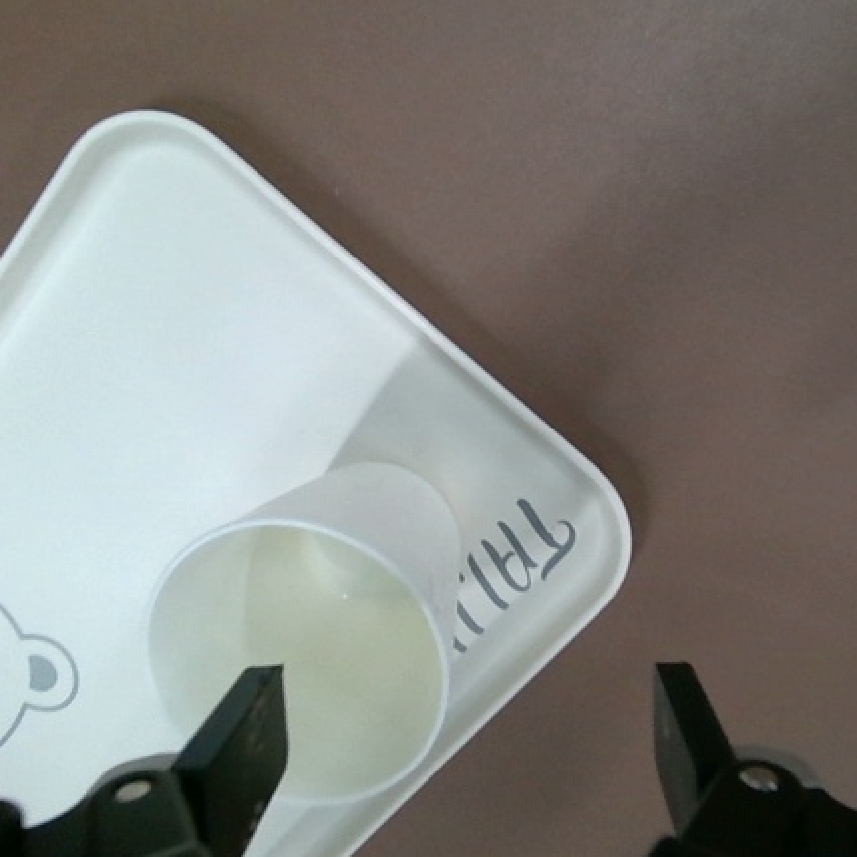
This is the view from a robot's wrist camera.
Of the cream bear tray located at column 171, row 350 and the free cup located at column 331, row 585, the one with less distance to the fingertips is the free cup.
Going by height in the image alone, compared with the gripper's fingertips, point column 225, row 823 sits lower.
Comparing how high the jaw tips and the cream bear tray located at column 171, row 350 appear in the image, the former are lower.
